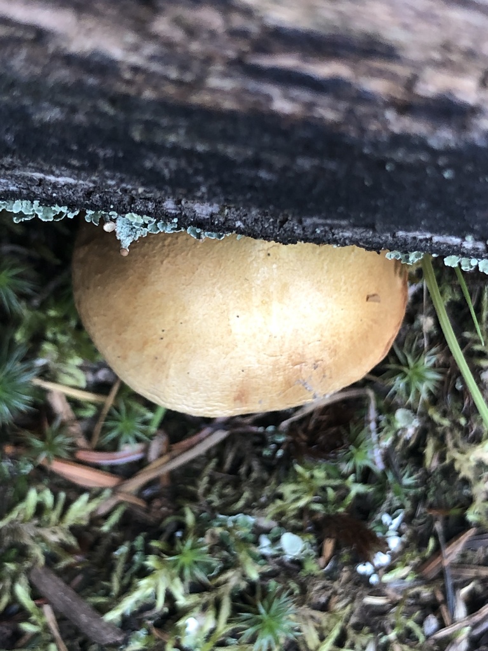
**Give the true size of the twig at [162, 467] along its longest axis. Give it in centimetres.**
I'd guess 3.8 centimetres.

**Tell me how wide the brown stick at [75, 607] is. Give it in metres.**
It measures about 0.005 metres.

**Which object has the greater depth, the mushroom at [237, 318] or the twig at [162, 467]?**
That's the twig.

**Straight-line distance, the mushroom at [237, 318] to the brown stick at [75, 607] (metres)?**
My estimate is 0.078 metres.

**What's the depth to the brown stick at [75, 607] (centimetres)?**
17.9 centimetres or so.

